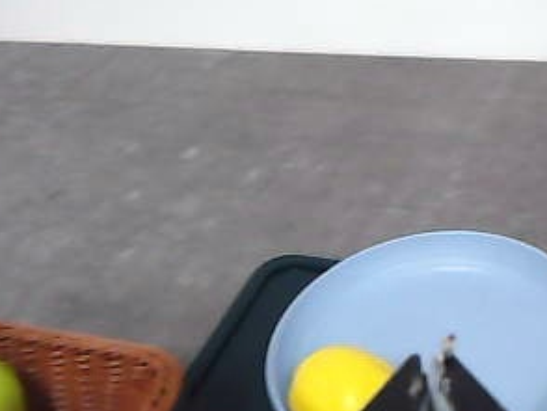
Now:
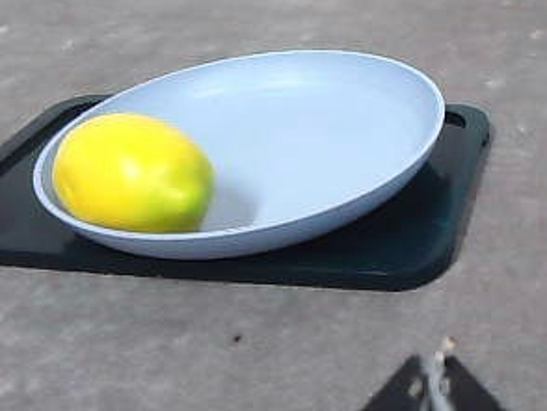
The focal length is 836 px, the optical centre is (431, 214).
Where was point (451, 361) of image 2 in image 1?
on the gripper
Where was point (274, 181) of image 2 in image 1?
hidden
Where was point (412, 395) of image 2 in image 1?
on the gripper
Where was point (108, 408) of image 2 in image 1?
out of view
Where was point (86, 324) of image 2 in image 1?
out of view
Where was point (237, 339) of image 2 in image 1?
out of view
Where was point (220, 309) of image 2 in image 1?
out of view
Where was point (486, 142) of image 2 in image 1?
out of view
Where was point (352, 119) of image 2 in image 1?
[510, 309]
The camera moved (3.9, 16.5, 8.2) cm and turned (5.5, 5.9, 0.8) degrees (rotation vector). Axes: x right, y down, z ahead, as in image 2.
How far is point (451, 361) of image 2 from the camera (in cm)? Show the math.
In image 1: it moves with the camera, so can't triangulate
Depth by eye ≈ 13.5 cm
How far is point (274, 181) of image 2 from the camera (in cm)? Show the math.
In image 1: hidden, so can't triangulate
Depth by eye ≈ 41.7 cm
